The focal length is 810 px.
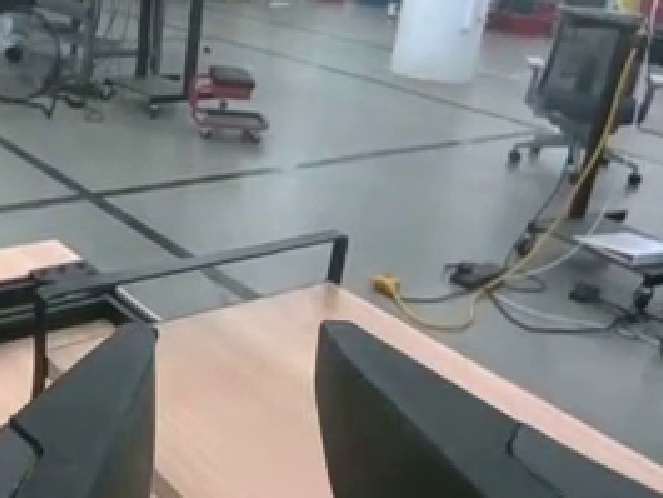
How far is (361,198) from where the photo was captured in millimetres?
3776

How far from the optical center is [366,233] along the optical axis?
3.408m

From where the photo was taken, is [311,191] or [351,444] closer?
[351,444]

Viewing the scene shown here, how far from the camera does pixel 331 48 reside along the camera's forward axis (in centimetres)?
587.0

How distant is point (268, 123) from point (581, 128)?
1806mm

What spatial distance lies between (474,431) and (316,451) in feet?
0.903

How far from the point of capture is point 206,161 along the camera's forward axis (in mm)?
3908

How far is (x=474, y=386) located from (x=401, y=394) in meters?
0.347

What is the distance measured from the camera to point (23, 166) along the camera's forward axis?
3.437 m

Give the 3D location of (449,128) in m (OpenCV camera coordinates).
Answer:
(0.673, -0.723, 5.082)

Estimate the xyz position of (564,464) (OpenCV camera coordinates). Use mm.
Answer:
(19, 18, 73)

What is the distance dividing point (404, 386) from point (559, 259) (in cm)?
342.7

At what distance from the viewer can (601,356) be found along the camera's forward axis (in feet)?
9.163

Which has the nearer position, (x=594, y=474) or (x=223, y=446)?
(x=594, y=474)

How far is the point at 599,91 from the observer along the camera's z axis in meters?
3.389

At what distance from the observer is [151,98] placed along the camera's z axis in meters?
4.585

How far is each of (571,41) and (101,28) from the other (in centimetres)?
279.9

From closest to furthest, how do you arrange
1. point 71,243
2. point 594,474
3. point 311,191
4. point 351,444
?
1. point 594,474
2. point 351,444
3. point 71,243
4. point 311,191

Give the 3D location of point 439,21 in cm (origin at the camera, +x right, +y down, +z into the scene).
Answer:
(64.8, -142.9, 527.3)

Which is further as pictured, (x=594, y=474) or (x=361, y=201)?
(x=361, y=201)

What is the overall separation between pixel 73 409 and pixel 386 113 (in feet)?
17.007

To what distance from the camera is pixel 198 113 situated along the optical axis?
14.467 ft

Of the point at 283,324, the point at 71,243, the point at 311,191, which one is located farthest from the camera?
the point at 311,191
